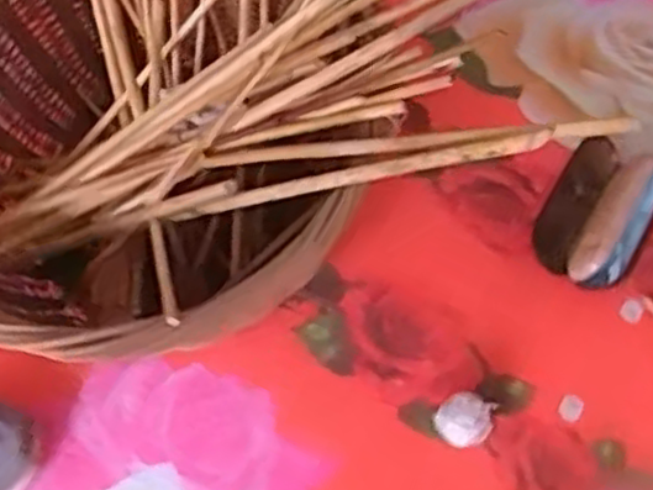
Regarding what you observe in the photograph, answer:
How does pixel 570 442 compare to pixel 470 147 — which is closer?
pixel 470 147

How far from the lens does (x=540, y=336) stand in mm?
848

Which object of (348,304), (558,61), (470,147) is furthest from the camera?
(558,61)

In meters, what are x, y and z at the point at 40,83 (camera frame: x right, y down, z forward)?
(-0.281, -0.159, 0.862)

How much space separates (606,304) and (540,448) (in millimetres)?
152

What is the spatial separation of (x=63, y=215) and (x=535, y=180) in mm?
462

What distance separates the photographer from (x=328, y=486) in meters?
0.744

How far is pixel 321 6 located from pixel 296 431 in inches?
13.96

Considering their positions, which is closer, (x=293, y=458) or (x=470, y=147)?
(x=470, y=147)

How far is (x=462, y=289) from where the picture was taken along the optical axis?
879 millimetres

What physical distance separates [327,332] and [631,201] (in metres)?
0.300

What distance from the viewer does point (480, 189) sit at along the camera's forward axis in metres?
0.883

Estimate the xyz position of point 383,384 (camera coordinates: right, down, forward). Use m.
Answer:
(0.049, 0.118, 0.784)

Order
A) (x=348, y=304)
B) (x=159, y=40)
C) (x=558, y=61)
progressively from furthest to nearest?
(x=558, y=61), (x=348, y=304), (x=159, y=40)

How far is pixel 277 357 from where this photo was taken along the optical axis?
799mm

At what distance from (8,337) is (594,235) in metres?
0.510

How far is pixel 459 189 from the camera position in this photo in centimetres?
89.2

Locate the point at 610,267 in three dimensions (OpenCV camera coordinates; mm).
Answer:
(245, 18, 780)

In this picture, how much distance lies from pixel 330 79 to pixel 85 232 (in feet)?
0.727

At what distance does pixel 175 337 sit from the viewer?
57.5 cm

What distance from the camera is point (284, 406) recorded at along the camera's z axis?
2.539ft

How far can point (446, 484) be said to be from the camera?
745 millimetres

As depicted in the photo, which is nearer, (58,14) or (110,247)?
(110,247)
